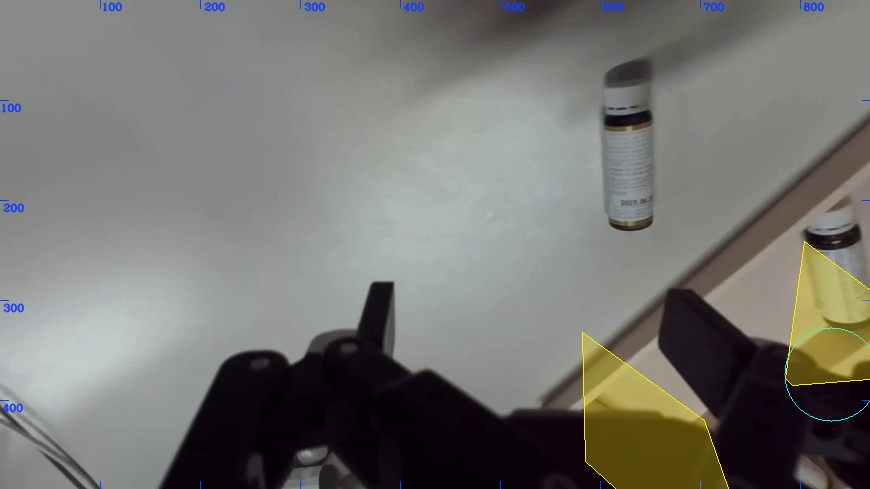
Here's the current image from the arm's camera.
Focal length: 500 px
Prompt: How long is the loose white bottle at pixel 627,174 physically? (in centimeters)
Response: ~9.0 centimeters

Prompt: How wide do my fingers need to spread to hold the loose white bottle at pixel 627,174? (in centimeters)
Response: ~2.6 centimeters

